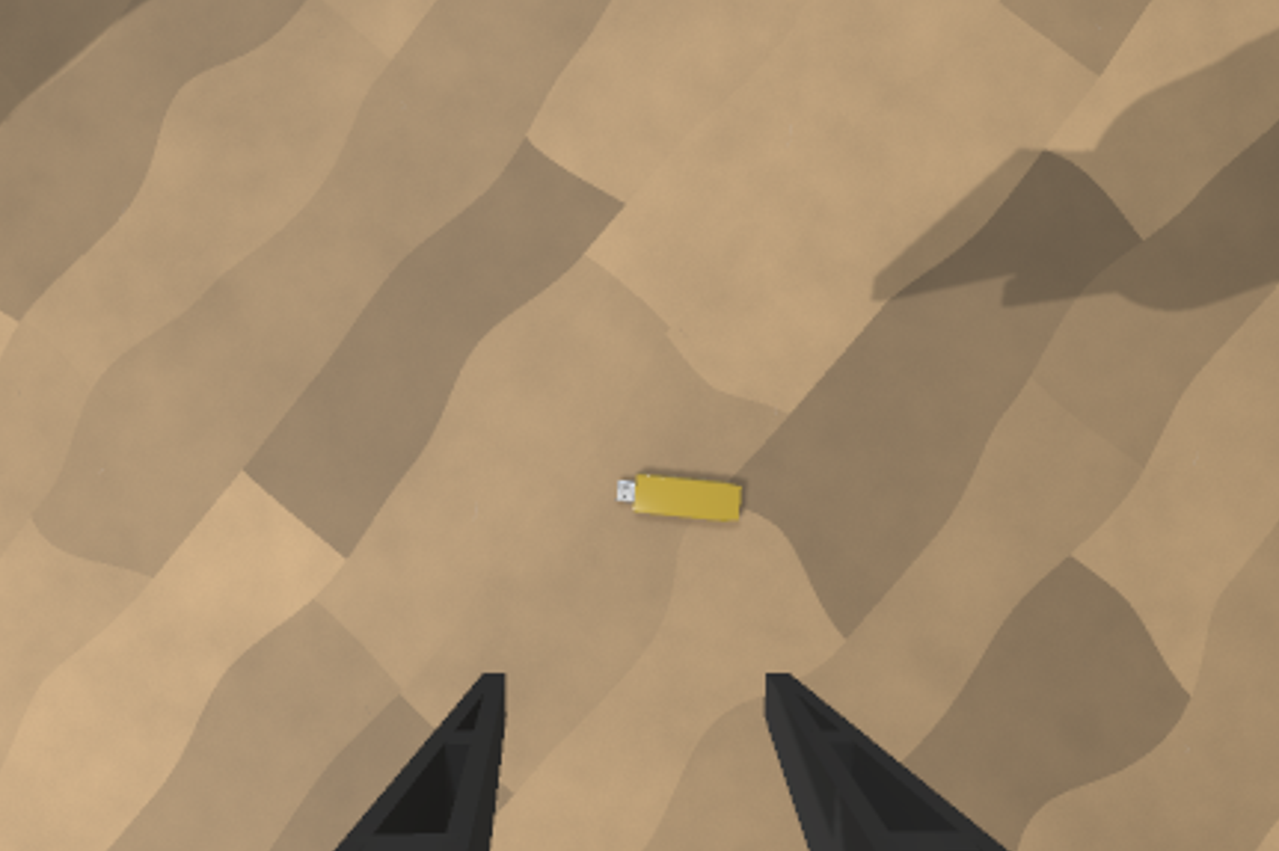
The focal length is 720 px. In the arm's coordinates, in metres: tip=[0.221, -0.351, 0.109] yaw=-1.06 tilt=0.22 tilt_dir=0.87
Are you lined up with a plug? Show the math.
Plug: pixel (681, 496)
Going straight down, the gripper lands at: (632, 520)
Offset right in the picture ≈ 0.018 m
Offset up in the picture ≈ 0.010 m
Picture right, in the arm's axes = (cos(yaw), sin(yaw)) = (cos(-1.06), sin(-1.06)) = (0.489, -0.872)
Picture up, in the arm's axes = (-sin(yaw), cos(yaw)) = (0.872, 0.489)
Move = offset right × picture right + offset up × picture up = 0.018 × (0.489, -0.872) + 0.010 × (0.872, 0.489) = (0.018, -0.011) m
Goal = tip + move = (0.221, -0.351) + (0.018, -0.011) = (0.239, -0.362) m
Length of the move = √(0.018² + (-0.011)²) = 0.021 m
Lined up (within 0.02 m)? 0.021 ≥ 0.02, so no
